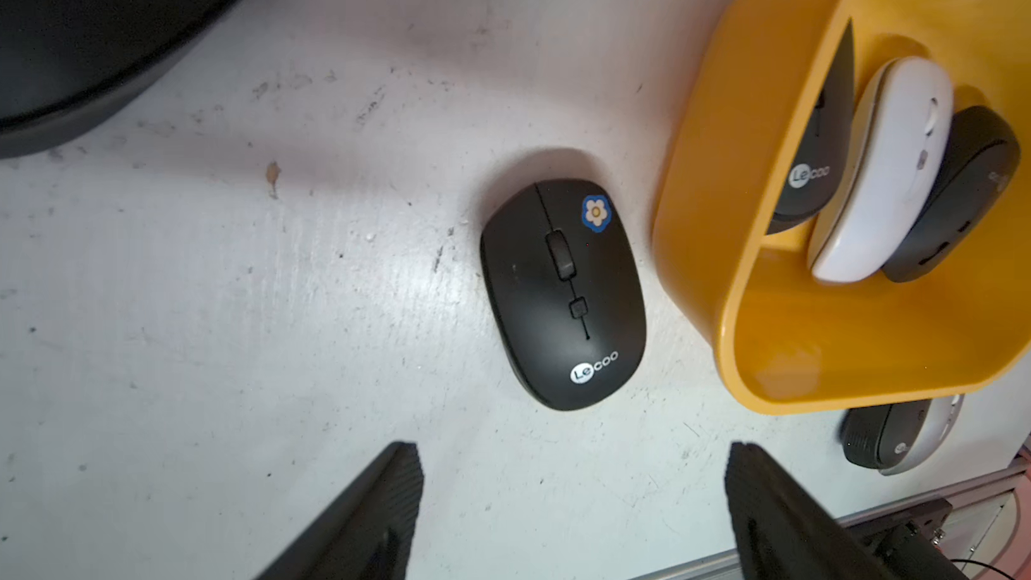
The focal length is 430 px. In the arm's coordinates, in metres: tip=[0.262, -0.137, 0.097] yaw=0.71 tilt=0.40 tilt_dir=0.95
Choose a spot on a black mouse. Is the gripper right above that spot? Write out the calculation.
Black mouse: pixel (562, 279)
Where the gripper would land: (500, 313)
Gap right in the image ≈ 0.023 m
Gap up in the image ≈ 0.010 m
Image right, in the arm's axes = (cos(yaw), sin(yaw)) = (cos(0.71), sin(0.71)) = (0.758, 0.652)
Image up, in the arm's axes = (-sin(yaw), cos(yaw)) = (-0.652, 0.758)
Move = gap right × image right + gap up × image up = 0.023 × (0.758, 0.652) + 0.010 × (-0.652, 0.758) = (0.011, 0.023) m
Goal = tip + move = (0.262, -0.137) + (0.011, 0.023) = (0.273, -0.114) m
Distance to move = √(0.011² + 0.023²) = 0.025 m
Lined up (within 0.02 m)? 0.025 ≥ 0.02, so no
